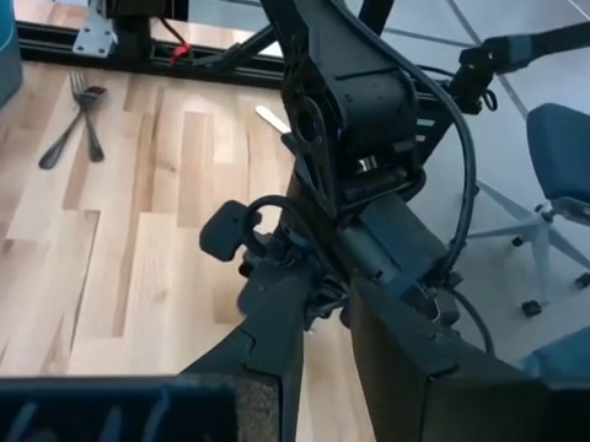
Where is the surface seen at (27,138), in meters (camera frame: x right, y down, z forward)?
(-0.343, -0.107, 0.504)

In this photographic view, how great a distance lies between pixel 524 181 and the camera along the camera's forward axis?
6.863 ft

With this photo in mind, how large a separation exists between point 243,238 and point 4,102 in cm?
41.7

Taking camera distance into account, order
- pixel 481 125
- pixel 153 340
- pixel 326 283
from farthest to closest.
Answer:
pixel 481 125, pixel 153 340, pixel 326 283

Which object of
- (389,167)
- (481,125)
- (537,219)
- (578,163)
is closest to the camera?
(389,167)

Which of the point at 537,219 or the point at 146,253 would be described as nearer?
the point at 146,253

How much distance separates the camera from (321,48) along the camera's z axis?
23.8 centimetres

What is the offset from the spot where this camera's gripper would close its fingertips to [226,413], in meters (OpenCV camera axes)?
(-0.015, -0.003, -0.074)

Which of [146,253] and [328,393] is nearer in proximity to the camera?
[328,393]

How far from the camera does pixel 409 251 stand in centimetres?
24.3

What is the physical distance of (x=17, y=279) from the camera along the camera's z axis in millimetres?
394

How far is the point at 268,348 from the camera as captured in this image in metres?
0.066

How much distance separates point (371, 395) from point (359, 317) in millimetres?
17

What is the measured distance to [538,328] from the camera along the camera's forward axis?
5.060ft

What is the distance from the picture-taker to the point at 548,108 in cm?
153.5

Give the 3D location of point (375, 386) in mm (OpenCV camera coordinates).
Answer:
(17, 34, 81)

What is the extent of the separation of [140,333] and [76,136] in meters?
0.294

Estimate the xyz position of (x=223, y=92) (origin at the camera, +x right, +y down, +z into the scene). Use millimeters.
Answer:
(-118, -210, 650)

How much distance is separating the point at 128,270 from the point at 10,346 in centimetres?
12.3

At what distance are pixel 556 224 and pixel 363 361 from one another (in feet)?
7.164

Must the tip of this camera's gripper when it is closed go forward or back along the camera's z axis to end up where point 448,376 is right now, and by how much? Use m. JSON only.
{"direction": "back", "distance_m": 0.052}

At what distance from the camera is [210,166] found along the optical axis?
545mm

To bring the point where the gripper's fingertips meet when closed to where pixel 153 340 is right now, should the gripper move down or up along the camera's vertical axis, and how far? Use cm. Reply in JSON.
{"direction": "down", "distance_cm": 9.8}

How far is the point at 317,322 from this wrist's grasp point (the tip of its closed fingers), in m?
0.344

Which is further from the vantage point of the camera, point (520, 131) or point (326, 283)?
point (520, 131)

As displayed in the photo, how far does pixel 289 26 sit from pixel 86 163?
1.183 feet

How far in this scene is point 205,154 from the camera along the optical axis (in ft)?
1.831
